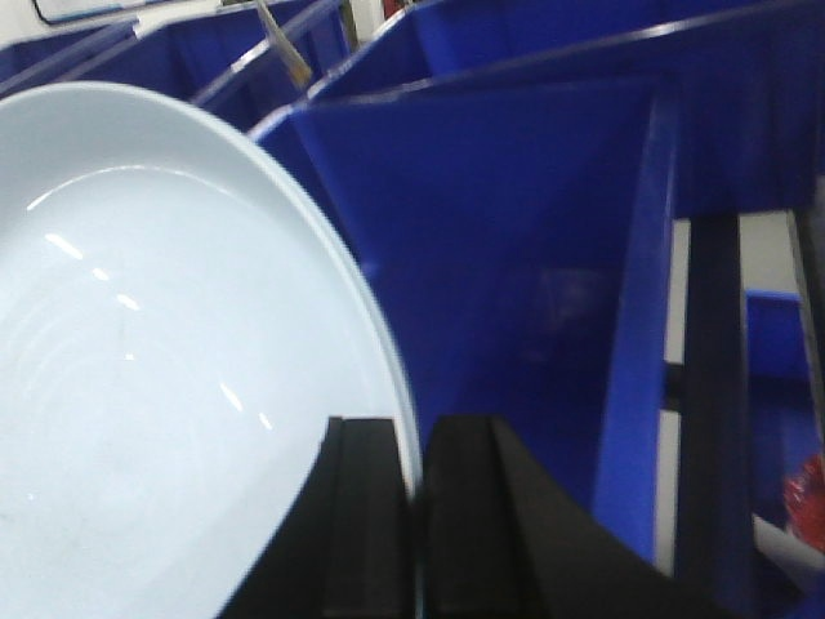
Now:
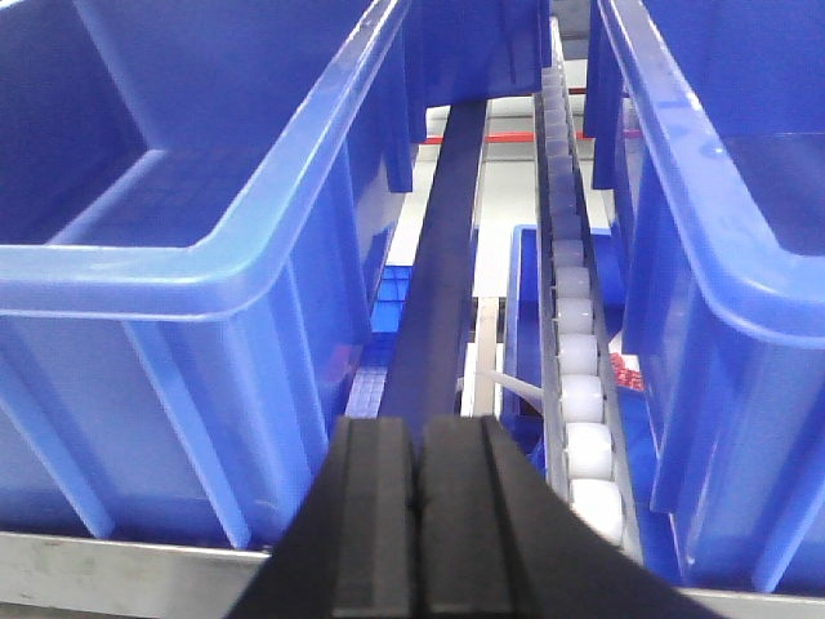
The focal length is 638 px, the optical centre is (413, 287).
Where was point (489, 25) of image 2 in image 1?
[751, 140]
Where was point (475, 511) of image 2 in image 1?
on the gripper
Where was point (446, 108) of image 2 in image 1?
[687, 219]
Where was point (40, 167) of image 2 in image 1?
hidden
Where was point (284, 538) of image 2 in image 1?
on the gripper
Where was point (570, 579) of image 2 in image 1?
on the gripper
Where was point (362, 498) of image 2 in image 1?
on the gripper
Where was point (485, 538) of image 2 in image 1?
on the gripper
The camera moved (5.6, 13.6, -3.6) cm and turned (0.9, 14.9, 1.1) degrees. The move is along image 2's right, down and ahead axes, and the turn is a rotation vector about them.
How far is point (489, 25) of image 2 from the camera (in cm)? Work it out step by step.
Same point in image 1: (751, 140)
Lens distortion: small
Without the rotation = (751, 140) rotated by (-0.9, -14.9, -1.1) degrees = (557, 159)
Disparity in y = 159 − 25 = 134 px
Pixels from centre = 159 − 287 = -128 px
Depth = (focal length × move down − pixels from centre × move ahead) ÷ disparity = (638 × 13.6 − (-128) × (-3.6)) ÷ 134 = (8676.8 − 460.8) ÷ 134 = 8216 ÷ 134 = 61.3 cm
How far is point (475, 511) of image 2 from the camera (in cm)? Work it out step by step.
Same point in image 1: it moves with the camera, so can't triangulate
Depth by eye ≈ 8.9 cm
